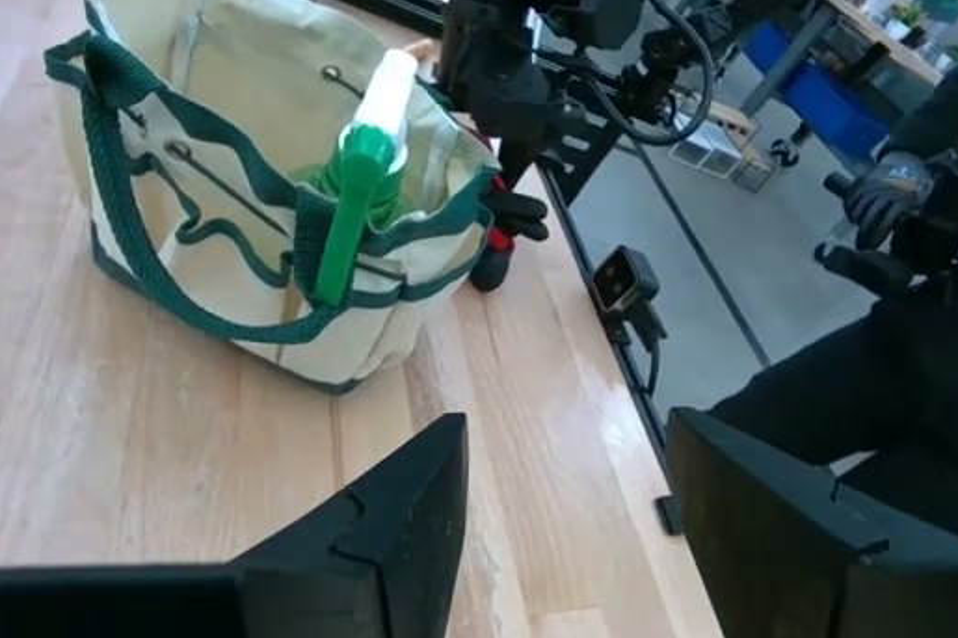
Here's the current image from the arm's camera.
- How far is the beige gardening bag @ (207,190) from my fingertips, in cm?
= 19.9
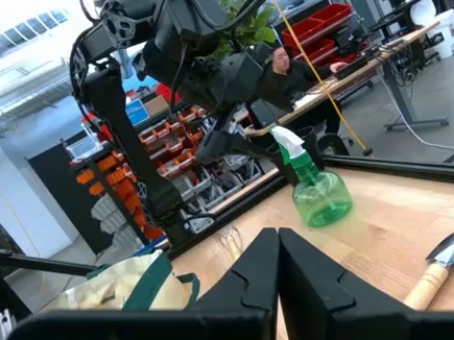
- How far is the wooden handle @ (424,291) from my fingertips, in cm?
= 25.6
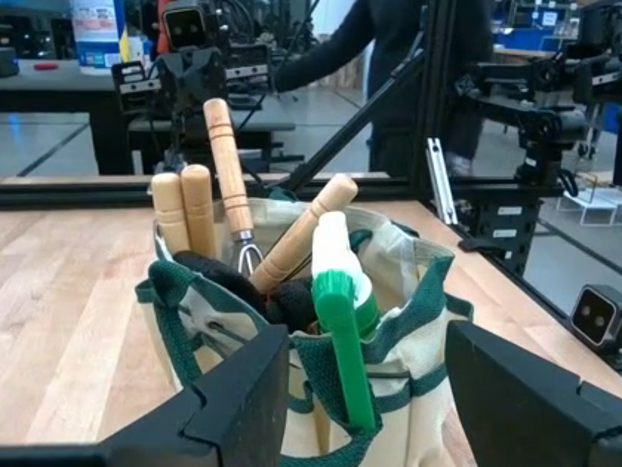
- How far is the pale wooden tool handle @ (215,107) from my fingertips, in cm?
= 26.4
